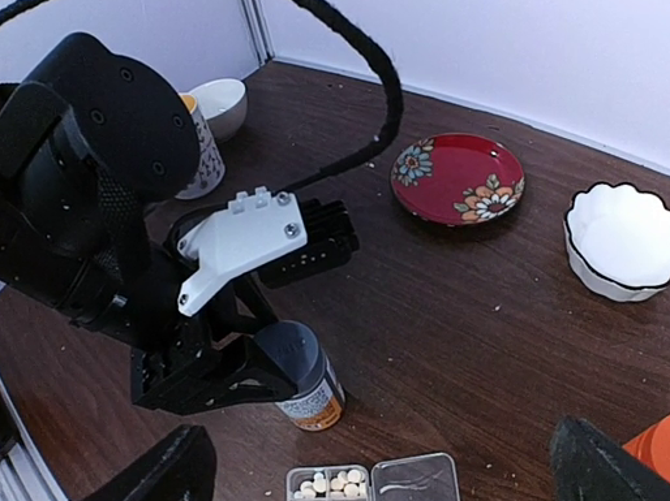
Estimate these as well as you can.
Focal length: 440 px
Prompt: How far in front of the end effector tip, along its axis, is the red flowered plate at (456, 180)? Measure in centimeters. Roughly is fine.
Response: 43 cm

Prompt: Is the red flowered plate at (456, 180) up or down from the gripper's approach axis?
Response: down

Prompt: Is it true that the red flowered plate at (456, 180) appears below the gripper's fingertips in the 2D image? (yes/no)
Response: no

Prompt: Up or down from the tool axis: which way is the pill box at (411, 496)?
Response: down

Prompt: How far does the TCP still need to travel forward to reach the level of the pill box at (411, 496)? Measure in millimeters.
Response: 121 mm

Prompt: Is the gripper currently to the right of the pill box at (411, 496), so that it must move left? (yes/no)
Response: no

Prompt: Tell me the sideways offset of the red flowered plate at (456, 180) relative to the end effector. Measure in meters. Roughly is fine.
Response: right by 0.09 m

